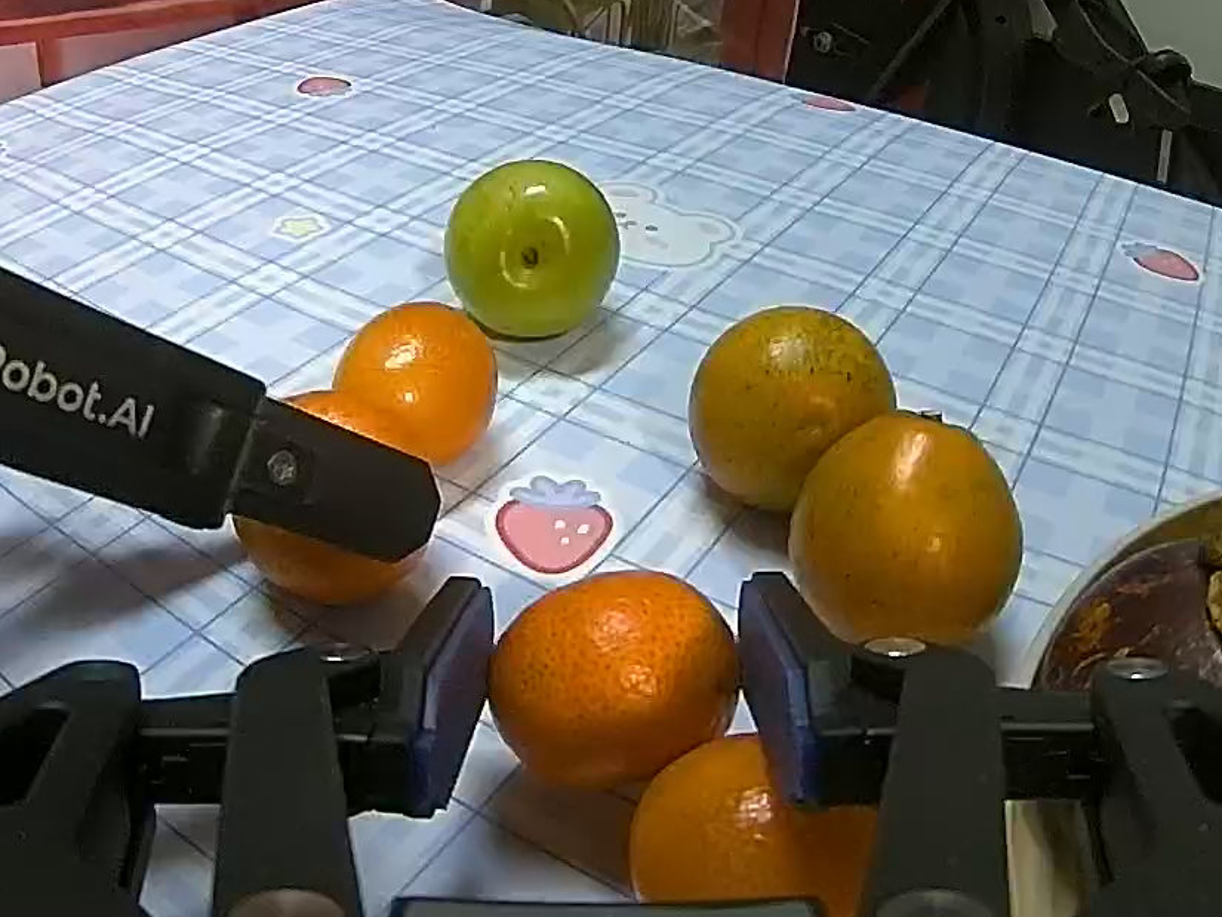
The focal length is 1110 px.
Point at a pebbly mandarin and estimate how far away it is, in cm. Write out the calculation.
Position in the image: (612, 674)
Opposite edges: (513, 751), (714, 605)
Apparent size = sqrt((714 - 513)^2 + (751 - 605)^2) = 248 px
Actual size: about 3.2 cm
Distance = focal length * actual size / apparent size = 1110 * 3.2 / 248 = 14.3 cm
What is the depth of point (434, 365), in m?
0.23
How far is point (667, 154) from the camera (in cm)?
41.9
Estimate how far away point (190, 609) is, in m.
0.20
